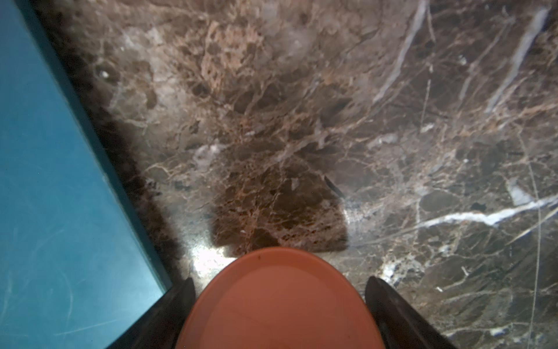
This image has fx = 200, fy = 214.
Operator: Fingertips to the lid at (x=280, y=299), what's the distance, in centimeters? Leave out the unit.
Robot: 2.2
